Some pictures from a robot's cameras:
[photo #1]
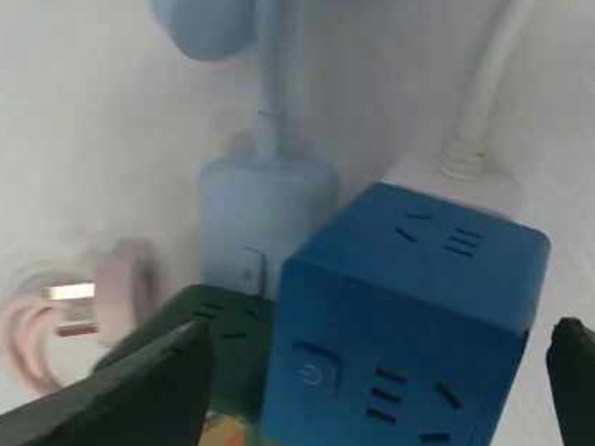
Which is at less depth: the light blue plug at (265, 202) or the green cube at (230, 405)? The green cube, I think.
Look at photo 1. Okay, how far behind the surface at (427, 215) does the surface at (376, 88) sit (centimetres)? Roughly 4.5 cm.
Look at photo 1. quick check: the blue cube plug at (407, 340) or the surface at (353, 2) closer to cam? Pretty sure it's the blue cube plug at (407, 340).
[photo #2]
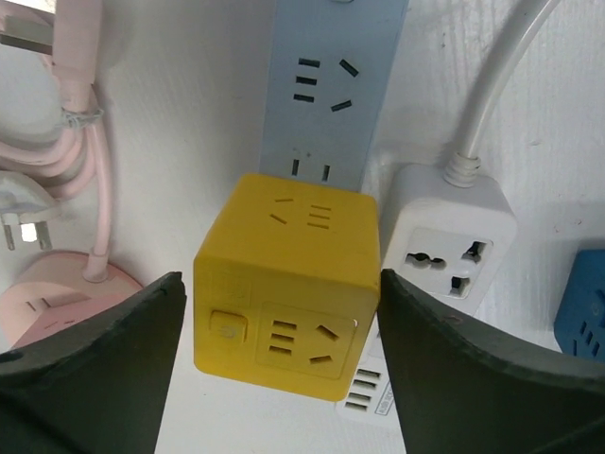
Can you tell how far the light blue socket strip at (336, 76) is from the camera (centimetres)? Its depth is about 14.6 cm.
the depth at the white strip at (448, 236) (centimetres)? The white strip at (448, 236) sits about 17.3 cm away.
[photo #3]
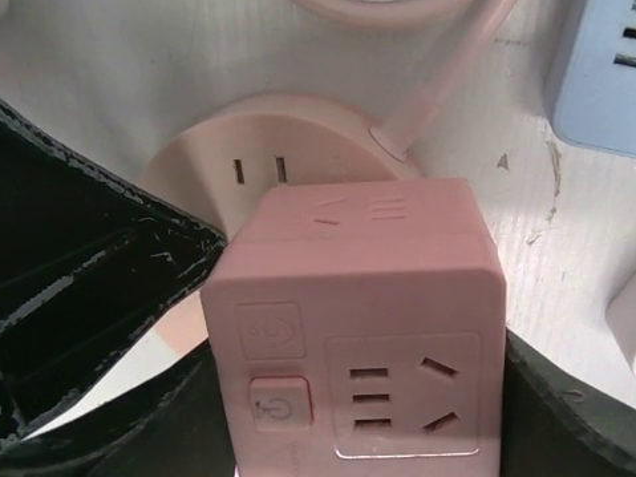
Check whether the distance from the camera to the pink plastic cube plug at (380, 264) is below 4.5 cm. Nope.
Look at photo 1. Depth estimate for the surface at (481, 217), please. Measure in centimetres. 16.9 cm from the camera.
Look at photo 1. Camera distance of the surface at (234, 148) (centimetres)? About 24.0 cm.
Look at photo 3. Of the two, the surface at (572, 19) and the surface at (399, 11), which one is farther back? It's the surface at (399, 11).
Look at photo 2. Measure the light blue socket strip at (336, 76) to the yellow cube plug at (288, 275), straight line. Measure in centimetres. approx 7.4 cm
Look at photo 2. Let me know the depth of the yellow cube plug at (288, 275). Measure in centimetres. Looks like 12.3 cm.
